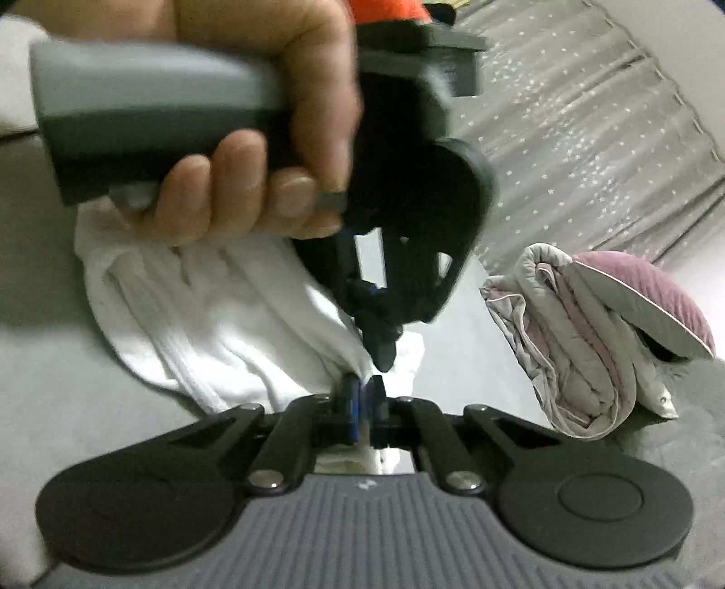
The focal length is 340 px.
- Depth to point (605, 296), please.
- ~59.8 cm
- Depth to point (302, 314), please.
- ~16.0 cm
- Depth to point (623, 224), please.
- ~175.9 cm
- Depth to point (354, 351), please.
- ~17.4 cm
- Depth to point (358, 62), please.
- ~9.3 cm
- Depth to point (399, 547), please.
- ~4.0 cm
